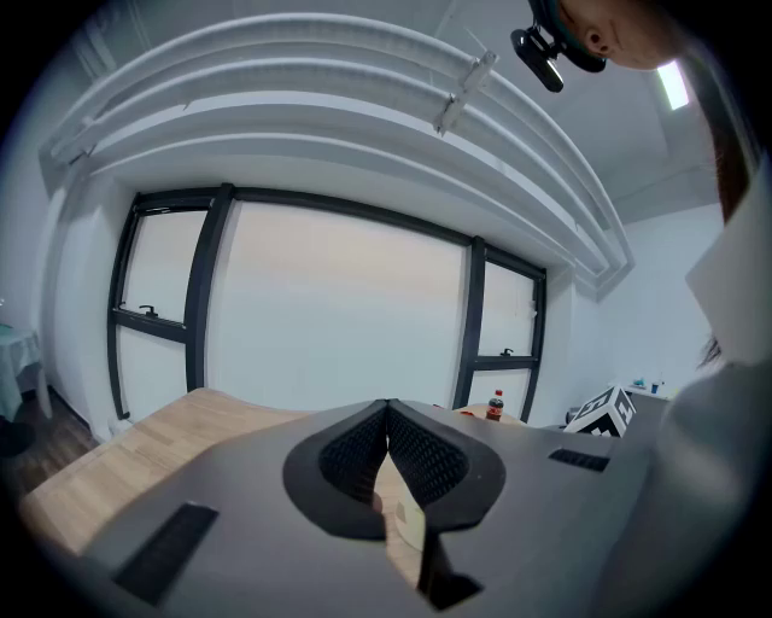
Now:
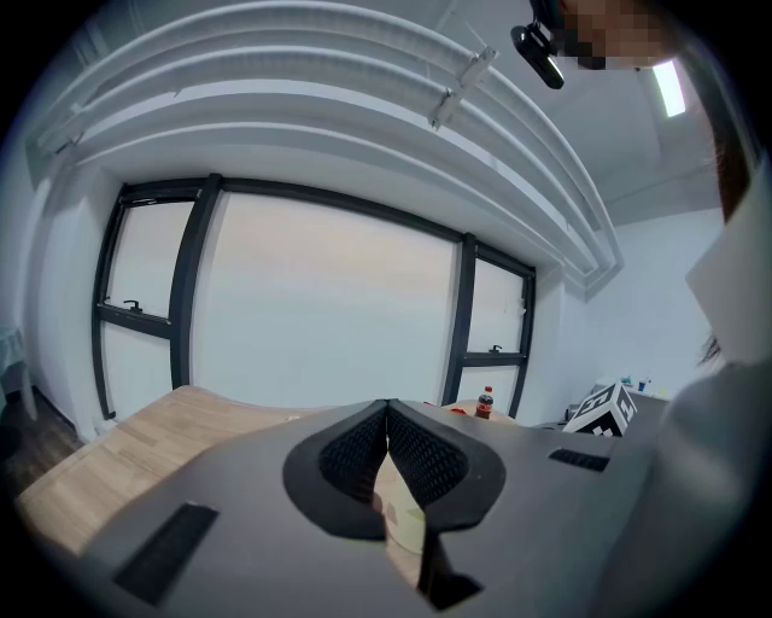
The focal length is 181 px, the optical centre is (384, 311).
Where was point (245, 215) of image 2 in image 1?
[257, 223]
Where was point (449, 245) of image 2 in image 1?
[458, 249]
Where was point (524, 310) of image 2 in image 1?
[535, 313]
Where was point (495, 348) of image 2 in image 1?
[506, 351]
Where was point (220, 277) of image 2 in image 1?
[234, 283]
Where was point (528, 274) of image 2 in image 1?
[539, 276]
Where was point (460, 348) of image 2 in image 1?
[470, 351]
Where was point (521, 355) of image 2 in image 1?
[533, 358]
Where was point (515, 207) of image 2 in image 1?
[523, 208]
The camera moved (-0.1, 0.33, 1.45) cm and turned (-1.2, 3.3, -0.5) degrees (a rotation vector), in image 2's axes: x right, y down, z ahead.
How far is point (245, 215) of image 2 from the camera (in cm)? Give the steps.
Same point in image 1: (257, 223)
Lens distortion: too large to triangulate
Estimated depth ≈ 81.1 cm
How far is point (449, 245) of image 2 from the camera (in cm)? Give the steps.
Same point in image 1: (458, 249)
Lens distortion: small
With the camera's turn undone = (458, 249) rotated by (1.2, -3.3, 0.5) degrees = (447, 247)
Parallax in x = 447 − 449 = -2 px, too small to triangulate
Estimated depth ≈ 123.8 cm
